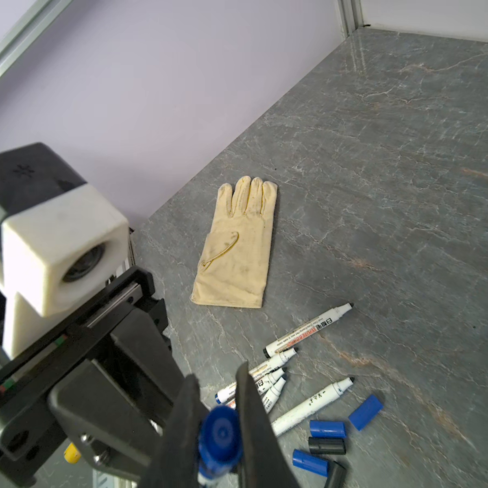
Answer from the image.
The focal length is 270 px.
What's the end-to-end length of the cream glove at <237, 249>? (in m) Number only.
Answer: 0.232
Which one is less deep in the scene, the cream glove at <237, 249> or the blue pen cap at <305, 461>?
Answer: blue pen cap
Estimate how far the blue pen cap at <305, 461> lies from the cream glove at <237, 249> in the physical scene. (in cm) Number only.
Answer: 27.7
